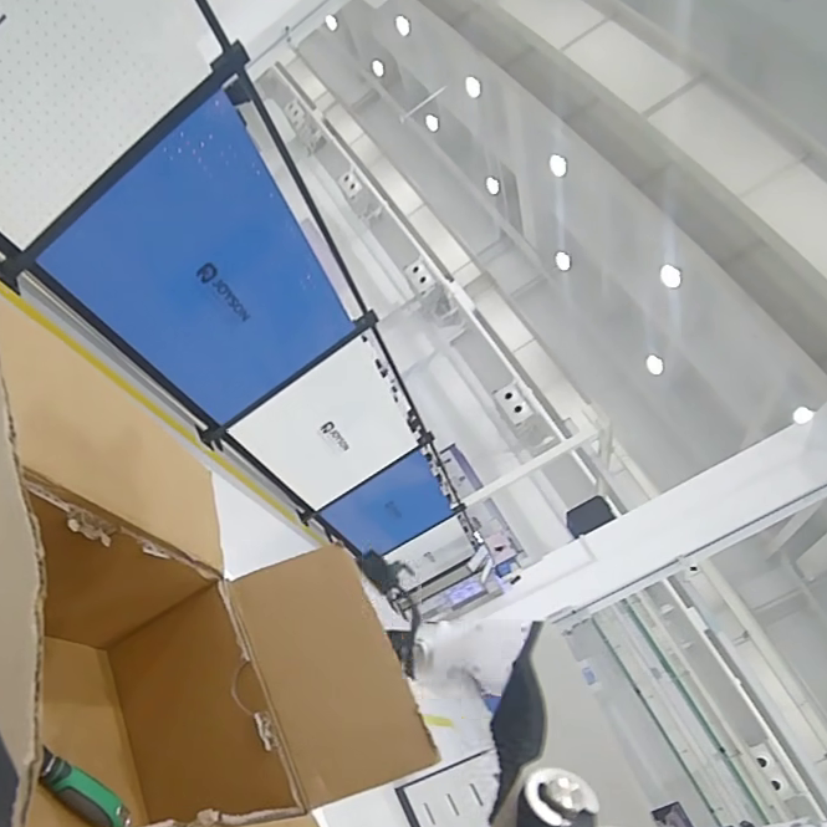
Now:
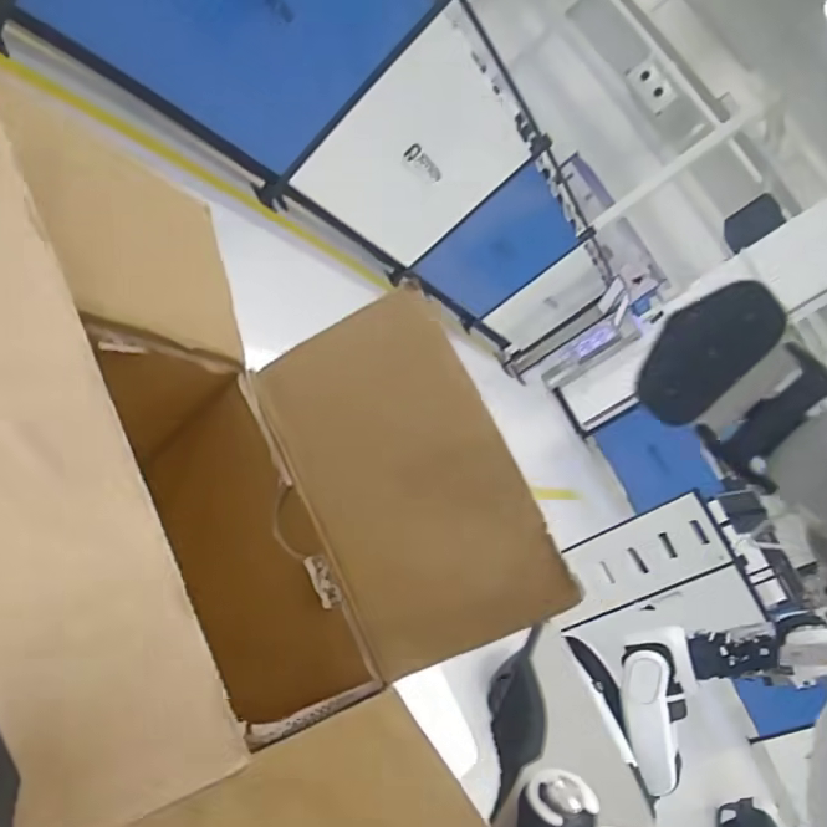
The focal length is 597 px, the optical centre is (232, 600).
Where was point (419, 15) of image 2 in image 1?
[342, 334]
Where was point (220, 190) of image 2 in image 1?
[174, 430]
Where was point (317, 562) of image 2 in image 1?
[263, 717]
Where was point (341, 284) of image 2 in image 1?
[261, 514]
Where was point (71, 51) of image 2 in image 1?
[72, 304]
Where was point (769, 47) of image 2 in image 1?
[605, 386]
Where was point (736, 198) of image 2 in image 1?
[577, 495]
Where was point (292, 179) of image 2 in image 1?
[230, 430]
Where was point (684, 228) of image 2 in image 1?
[537, 512]
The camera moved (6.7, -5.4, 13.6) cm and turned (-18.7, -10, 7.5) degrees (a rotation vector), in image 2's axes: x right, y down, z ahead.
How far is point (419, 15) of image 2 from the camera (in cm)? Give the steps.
In image 1: (342, 334)
Lens distortion: too large to triangulate
Depth by eye: about 216.7 cm
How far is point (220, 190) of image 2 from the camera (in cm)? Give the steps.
In image 1: (174, 430)
Lens distortion: too large to triangulate
Depth by eye: about 242.4 cm
